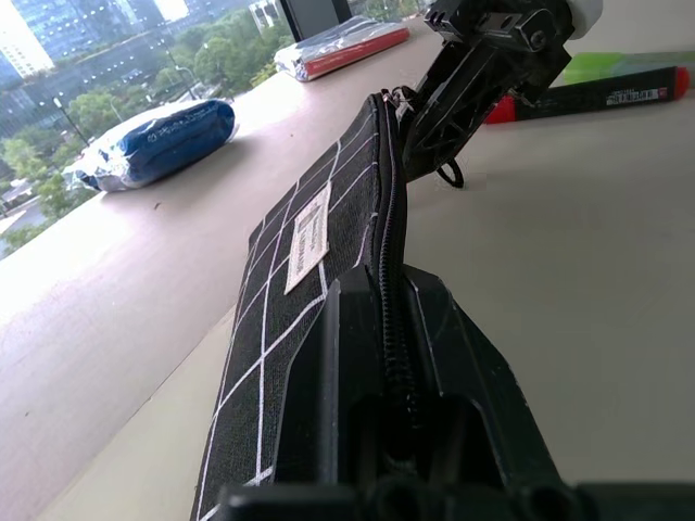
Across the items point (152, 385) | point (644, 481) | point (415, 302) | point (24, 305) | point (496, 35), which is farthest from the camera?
point (24, 305)

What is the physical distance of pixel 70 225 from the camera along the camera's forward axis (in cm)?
54.2

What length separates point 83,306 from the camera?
0.345 meters

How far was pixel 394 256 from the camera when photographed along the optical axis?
3.62 inches

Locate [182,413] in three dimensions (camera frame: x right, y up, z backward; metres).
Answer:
(-0.078, -0.069, -0.208)

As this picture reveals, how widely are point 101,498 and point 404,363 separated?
0.182 meters

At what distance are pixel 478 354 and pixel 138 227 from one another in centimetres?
44.0

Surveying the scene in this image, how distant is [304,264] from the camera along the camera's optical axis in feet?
0.536

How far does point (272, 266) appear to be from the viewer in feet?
0.640

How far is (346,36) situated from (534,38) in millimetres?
455

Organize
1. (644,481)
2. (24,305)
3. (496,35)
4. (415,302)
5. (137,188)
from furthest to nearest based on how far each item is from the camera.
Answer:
(137,188), (24,305), (496,35), (644,481), (415,302)

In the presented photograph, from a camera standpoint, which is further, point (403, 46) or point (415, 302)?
point (403, 46)

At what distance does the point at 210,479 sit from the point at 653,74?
301 mm

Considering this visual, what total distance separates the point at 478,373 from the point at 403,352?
12mm

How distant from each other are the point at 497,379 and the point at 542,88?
188 millimetres

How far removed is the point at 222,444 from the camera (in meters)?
0.141

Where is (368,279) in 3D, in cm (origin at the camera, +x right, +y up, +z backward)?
(0.4, -0.2, -8.3)

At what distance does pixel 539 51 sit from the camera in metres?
0.174

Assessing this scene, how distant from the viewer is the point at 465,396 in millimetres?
61

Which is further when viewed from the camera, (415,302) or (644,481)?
(644,481)

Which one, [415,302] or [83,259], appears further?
[83,259]

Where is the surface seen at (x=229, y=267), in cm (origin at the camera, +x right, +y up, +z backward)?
(-8.1, 0.1, -30.2)

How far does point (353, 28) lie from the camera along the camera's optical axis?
1.932 feet
